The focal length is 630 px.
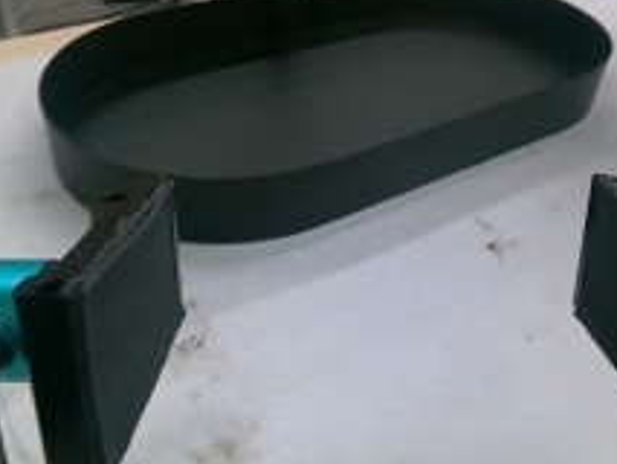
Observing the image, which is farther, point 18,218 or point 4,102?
point 4,102

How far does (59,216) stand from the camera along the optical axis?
0.798 feet

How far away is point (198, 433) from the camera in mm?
176

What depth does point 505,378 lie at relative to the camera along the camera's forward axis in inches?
7.63

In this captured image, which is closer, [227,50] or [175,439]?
[175,439]

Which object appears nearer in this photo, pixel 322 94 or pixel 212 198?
pixel 212 198

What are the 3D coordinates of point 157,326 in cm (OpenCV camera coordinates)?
(-2.4, 1.5, 10.0)

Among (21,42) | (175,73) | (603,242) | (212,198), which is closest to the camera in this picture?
(603,242)

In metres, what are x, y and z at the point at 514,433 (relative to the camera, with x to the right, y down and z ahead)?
(0.059, 0.057, 0.180)

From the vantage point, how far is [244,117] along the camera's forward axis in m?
0.303

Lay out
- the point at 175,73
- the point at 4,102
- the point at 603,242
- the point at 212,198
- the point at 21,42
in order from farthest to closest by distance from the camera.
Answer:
the point at 21,42, the point at 175,73, the point at 4,102, the point at 212,198, the point at 603,242

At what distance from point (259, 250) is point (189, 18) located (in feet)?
0.518

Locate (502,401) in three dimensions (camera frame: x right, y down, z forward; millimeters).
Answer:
(58, 50, 187)

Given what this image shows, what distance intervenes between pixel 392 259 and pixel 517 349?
5.5 cm

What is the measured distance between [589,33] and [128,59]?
25.1cm

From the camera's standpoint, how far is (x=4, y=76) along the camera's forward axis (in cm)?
32.4

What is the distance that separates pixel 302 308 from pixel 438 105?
0.159 metres

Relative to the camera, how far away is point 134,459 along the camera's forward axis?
0.169 meters

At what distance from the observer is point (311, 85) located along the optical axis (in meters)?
0.332

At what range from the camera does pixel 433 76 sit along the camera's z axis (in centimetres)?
34.7

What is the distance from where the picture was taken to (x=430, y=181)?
268mm

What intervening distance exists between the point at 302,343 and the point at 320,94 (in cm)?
16.4

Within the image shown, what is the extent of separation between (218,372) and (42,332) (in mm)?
120
